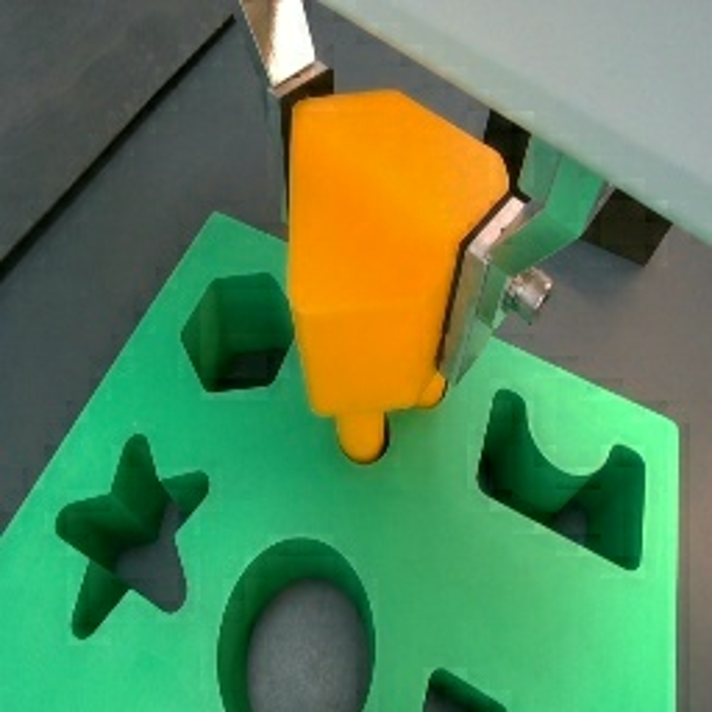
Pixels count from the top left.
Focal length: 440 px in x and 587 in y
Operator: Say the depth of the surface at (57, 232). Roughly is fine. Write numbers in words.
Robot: Twenty-nine centimetres
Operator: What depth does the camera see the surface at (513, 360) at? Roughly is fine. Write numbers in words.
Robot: Nineteen centimetres
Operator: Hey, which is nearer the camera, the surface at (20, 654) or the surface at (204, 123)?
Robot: The surface at (20, 654)
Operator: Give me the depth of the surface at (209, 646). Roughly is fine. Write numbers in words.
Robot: Fourteen centimetres
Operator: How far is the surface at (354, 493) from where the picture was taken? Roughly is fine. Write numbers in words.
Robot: Seventeen centimetres
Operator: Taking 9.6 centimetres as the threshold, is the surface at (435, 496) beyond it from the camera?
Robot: Yes
